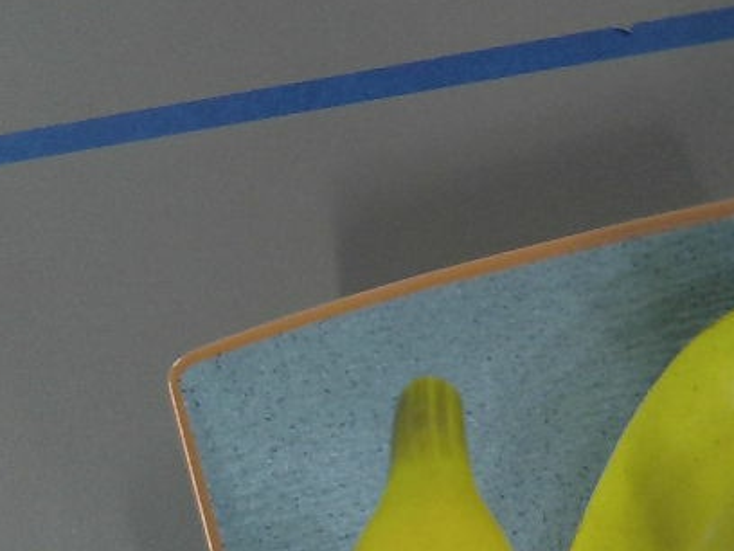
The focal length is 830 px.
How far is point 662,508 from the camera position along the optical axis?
0.218 m

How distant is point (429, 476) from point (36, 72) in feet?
0.710

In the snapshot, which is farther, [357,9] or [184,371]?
[357,9]

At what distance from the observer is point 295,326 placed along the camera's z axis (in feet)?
0.753

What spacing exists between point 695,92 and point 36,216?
0.754 ft

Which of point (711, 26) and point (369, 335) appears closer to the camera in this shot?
point (369, 335)

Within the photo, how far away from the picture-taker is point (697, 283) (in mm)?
226

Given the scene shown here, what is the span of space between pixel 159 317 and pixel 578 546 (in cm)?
16.1

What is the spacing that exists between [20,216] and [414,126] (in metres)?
0.143

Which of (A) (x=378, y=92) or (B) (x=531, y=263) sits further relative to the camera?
(A) (x=378, y=92)

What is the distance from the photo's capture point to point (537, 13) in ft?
0.923

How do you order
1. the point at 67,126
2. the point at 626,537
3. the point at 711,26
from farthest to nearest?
the point at 67,126
the point at 711,26
the point at 626,537

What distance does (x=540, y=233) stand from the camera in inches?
11.17

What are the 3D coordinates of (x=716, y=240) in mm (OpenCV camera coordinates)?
(92, -9, 221)

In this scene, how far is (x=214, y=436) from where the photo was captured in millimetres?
232

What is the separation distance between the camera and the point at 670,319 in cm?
23.0

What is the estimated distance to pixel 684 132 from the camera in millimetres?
278

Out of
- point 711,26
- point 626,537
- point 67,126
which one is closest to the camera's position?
point 626,537

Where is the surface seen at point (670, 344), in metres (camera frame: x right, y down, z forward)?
(0.085, 0.019, 0.233)

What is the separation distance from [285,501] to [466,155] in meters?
0.129

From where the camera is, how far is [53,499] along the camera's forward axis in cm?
30.4

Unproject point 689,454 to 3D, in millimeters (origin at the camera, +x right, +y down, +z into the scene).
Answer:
(84, 47, 215)

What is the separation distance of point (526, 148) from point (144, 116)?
13.2cm
